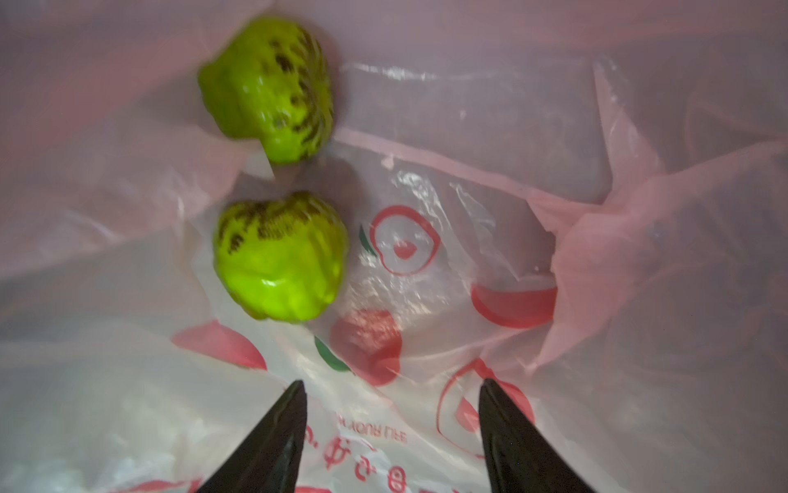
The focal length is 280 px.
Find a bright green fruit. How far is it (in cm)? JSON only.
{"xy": [266, 83], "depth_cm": 14.0}
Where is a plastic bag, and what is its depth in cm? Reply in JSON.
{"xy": [499, 103], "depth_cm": 18.9}
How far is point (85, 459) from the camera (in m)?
0.240
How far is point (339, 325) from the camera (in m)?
0.212
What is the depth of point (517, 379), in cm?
20.2
